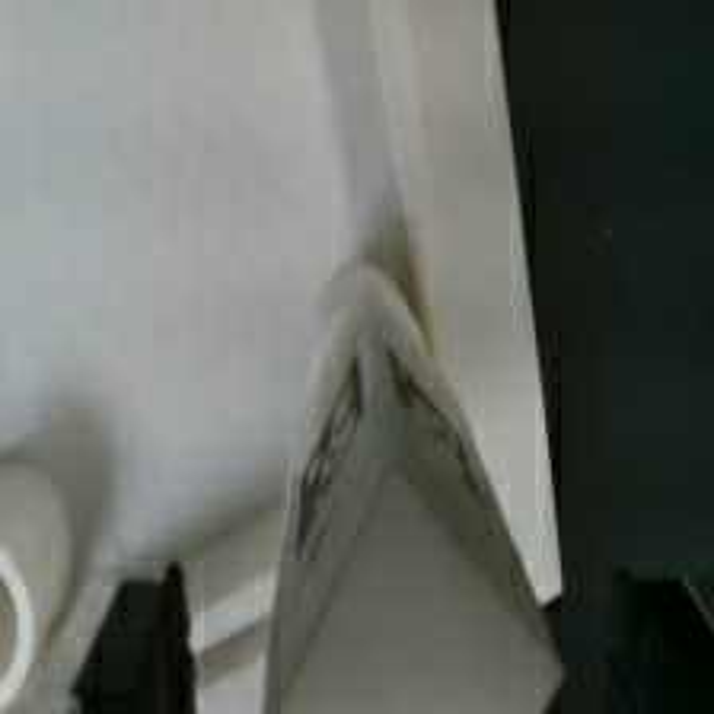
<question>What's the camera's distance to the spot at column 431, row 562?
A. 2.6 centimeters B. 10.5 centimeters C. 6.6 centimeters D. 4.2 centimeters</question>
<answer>C</answer>
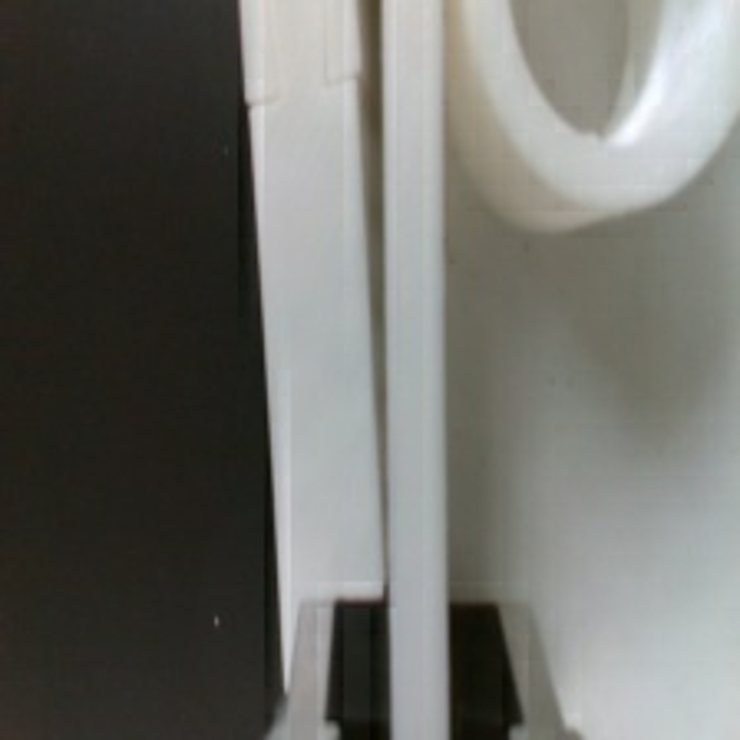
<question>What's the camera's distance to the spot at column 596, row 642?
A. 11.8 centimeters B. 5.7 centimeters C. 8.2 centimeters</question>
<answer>C</answer>
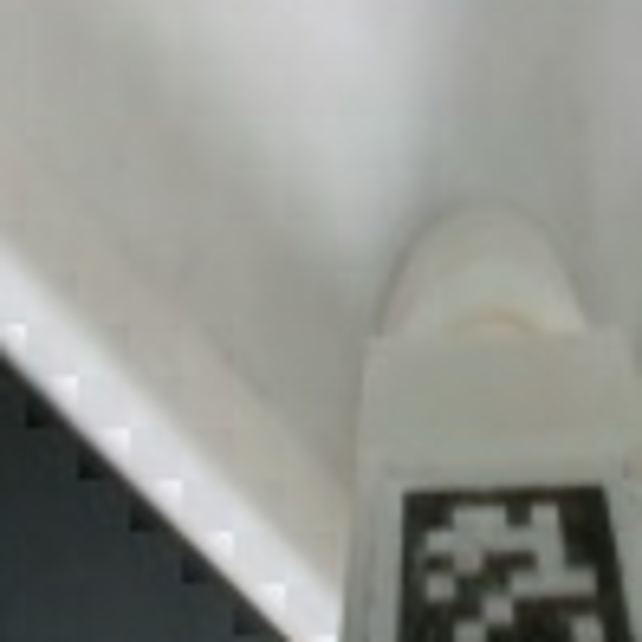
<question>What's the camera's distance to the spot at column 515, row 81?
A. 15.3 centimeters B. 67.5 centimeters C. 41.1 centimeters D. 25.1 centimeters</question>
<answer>A</answer>
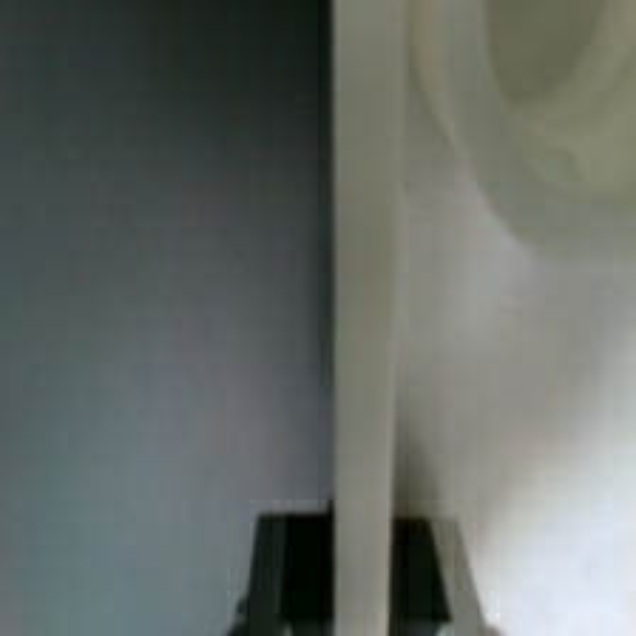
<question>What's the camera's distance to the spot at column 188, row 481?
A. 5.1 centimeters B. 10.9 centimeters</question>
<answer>B</answer>
